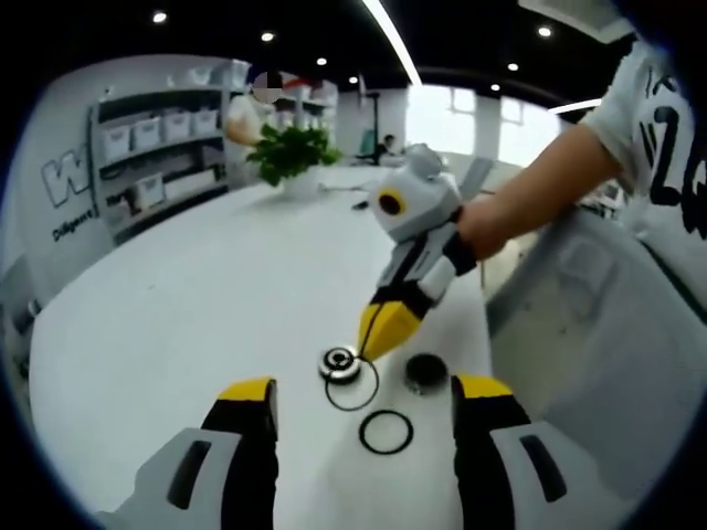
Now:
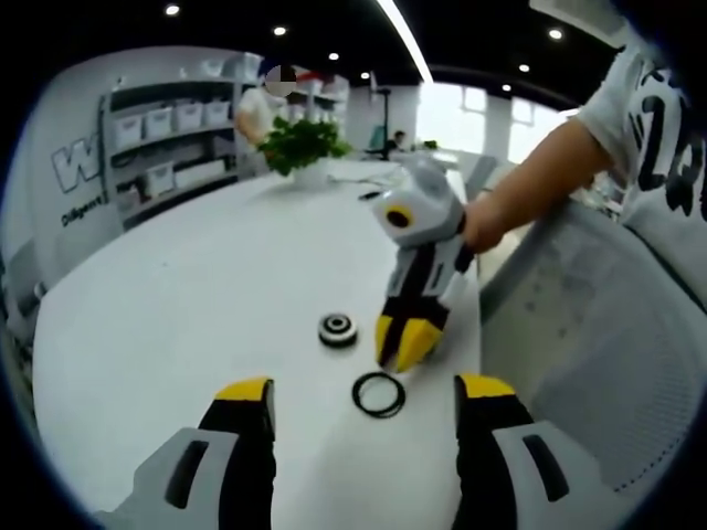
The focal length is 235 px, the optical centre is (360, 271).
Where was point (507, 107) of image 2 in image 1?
[496, 107]
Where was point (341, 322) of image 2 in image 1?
[343, 358]
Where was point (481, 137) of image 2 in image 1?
[471, 138]
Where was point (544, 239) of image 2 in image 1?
[552, 249]
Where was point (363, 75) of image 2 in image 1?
[352, 80]
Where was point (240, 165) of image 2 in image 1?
[229, 174]
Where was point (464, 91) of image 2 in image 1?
[453, 92]
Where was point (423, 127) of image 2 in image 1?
[413, 130]
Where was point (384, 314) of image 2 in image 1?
moved
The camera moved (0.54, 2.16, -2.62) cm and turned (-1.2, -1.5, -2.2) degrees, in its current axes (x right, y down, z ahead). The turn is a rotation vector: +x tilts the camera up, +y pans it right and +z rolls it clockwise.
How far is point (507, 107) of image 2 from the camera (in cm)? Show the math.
Same point in image 1: (496, 107)
Lens distortion: too large to triangulate
Estimated depth ≈ 341.4 cm
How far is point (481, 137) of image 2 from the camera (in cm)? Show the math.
Same point in image 1: (471, 138)
Lens distortion: too large to triangulate
Estimated depth ≈ 398.6 cm
